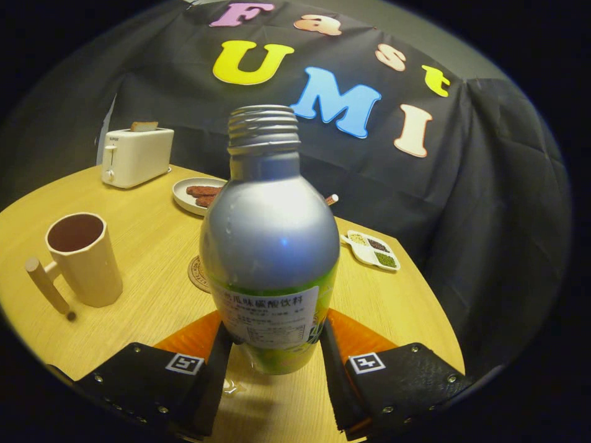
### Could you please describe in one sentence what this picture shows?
A gripper with orange and black fingers holds a silver and green bottle above a wooden table with various tableware and food items, in front of a dark cloth backdrop with colourful letters.

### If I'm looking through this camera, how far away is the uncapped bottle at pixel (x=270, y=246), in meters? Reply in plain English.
Close to 0.067 metres.

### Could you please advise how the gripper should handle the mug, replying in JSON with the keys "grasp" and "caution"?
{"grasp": "Grip it by the handle or gently around the body", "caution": "Keep it upright in case there is anything inside"}

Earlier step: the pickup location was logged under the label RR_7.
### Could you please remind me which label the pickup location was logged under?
It was RR_7.

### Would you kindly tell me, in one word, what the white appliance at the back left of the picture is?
Toaster

